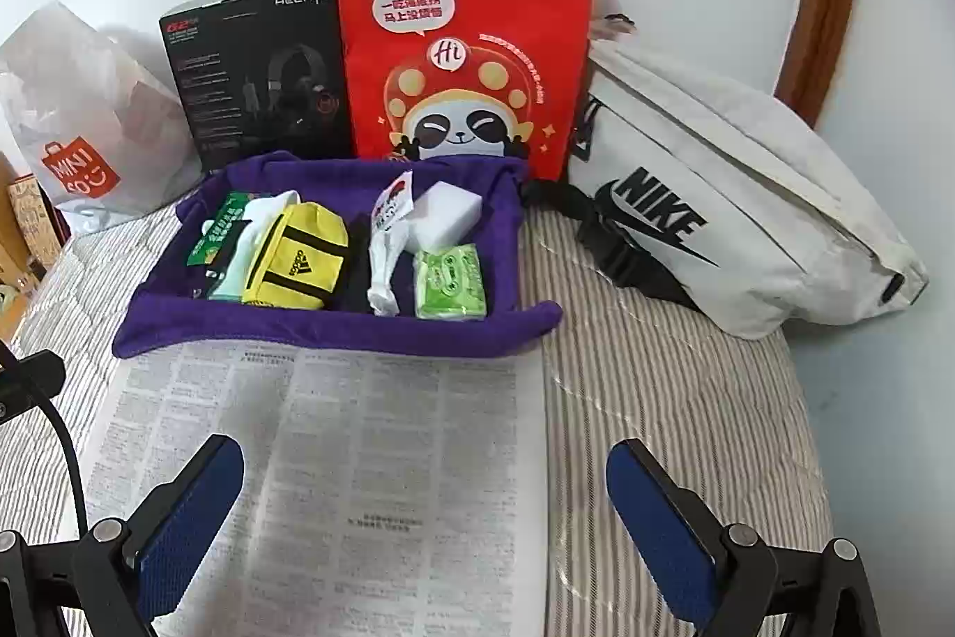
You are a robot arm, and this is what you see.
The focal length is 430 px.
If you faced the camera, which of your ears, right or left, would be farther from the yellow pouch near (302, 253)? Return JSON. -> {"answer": "left"}
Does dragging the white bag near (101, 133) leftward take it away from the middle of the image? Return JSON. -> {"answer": "yes"}
